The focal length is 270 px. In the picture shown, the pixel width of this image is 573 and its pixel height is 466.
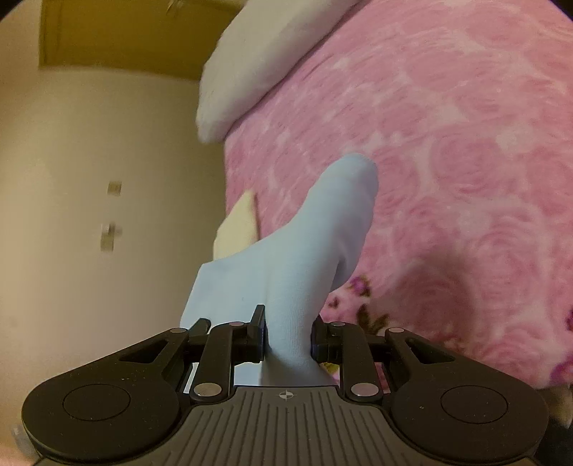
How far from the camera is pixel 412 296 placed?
0.382 metres

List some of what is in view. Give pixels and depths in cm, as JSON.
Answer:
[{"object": "white pillow", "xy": [258, 61], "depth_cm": 63.6}, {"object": "cream wall", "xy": [90, 179], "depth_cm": 129.2}, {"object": "blanket", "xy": [448, 161], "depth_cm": 33.9}]

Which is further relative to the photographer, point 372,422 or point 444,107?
point 444,107

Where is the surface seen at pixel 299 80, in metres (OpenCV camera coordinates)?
(0.033, -0.472, 0.646)

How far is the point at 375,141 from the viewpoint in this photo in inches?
17.93

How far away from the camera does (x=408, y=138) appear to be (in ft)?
1.304

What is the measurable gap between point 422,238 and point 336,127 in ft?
1.028

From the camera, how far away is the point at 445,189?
34.4 cm

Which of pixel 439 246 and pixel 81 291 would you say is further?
pixel 81 291

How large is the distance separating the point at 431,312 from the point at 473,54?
0.430 m

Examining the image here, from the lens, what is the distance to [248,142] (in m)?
0.881

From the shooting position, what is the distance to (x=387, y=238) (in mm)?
430

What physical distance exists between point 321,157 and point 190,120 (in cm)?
171.1

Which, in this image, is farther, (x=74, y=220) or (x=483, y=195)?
(x=74, y=220)

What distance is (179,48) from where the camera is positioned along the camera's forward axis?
1.447m

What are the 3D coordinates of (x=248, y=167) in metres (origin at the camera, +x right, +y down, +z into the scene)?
(-0.136, -0.277, 0.877)

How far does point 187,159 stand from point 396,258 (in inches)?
68.30

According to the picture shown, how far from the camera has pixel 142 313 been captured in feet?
4.351
